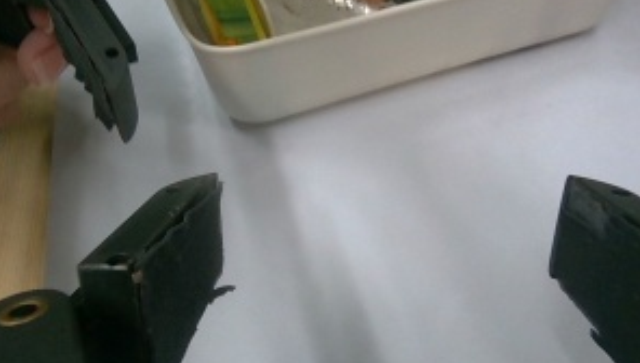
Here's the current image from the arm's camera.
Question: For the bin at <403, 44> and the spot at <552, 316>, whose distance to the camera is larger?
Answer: The bin at <403, 44>

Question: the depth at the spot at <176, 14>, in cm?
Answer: 19.0 centimetres

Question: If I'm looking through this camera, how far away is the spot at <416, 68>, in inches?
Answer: 8.9 inches

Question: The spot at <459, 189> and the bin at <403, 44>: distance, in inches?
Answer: 2.7 inches

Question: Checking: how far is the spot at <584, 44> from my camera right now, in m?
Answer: 0.246 metres

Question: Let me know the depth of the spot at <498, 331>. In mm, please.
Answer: 153 millimetres

